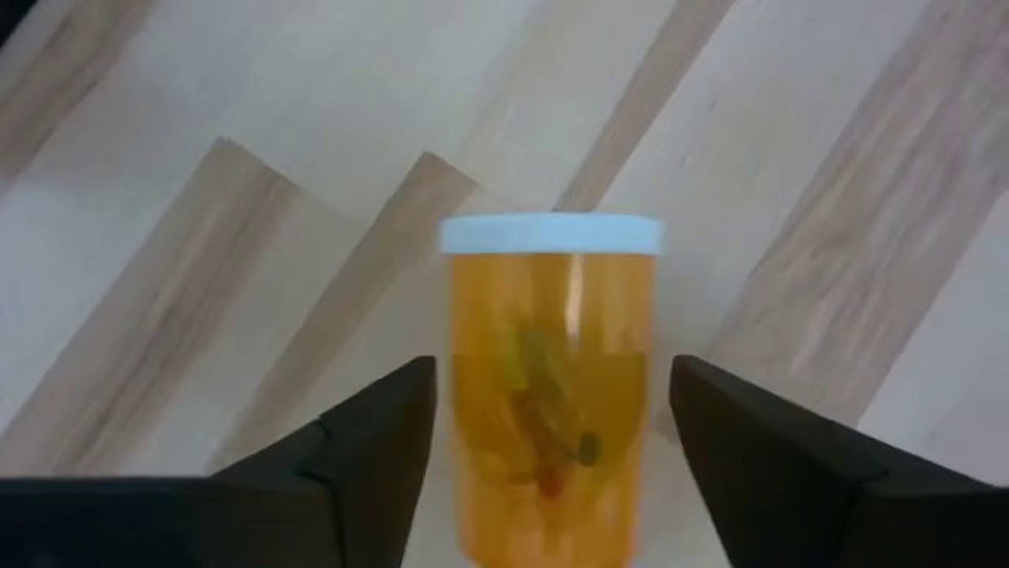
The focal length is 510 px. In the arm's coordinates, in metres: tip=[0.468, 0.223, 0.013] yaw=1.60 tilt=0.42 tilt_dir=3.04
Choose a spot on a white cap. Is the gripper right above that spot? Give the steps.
White cap: pixel (521, 234)
Going straight down, the gripper lands at: (556, 373)
Error right in the image ≈ -0.009 m
Error up in the image ≈ 0.026 m
Image right, in the arm's axes = (cos(yaw), sin(yaw)) = (cos(1.60), sin(1.60)) = (-0.029, 1.000)
Image up, in the arm's axes = (-sin(yaw), cos(yaw)) = (-1.000, -0.029)
Move = error right * image right + error up * image up = -0.009 * (-0.029, 1.000) + 0.026 * (-1.000, -0.029) = (-0.026, -0.010) m
Target = tip + move = (0.468, 0.223) + (-0.026, -0.010) = (0.442, 0.213) m
Distance to move = sqrt((-0.026)^2 + (-0.010)^2) = 0.028 m
Lined up (within 0.02 m)? 0.028 >= 0.02, so no
